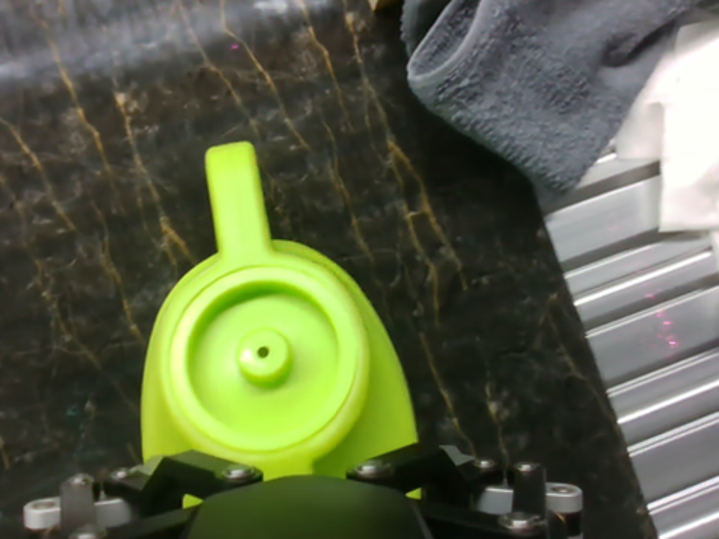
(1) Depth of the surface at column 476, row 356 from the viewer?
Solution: Roughly 43.1cm.
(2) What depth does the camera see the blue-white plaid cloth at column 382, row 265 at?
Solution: I don't see a blue-white plaid cloth.
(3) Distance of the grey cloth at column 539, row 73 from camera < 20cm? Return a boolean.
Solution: False
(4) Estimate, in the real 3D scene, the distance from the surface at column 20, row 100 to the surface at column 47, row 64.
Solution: Roughly 2.7cm.
